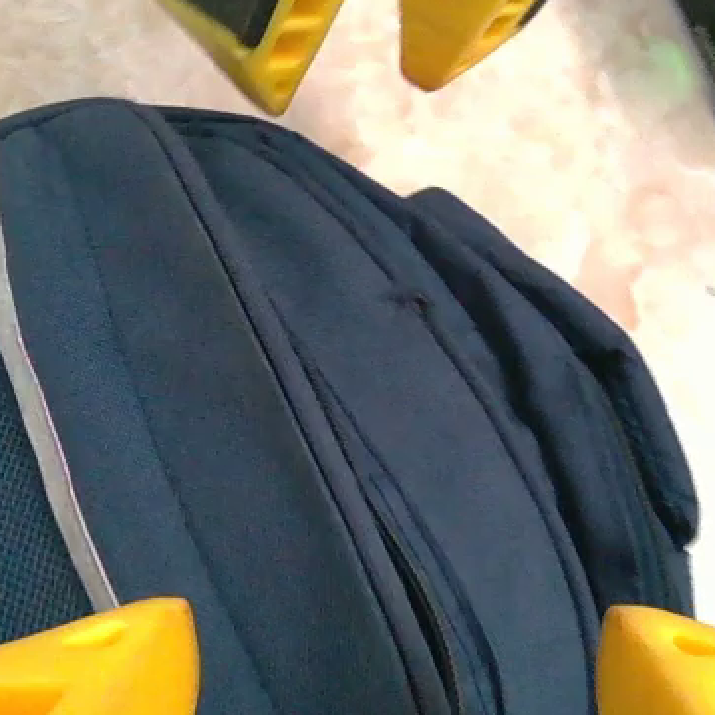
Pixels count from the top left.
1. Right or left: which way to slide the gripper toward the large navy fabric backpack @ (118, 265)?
left
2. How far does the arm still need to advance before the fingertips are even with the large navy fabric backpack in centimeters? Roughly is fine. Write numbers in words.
twelve centimetres
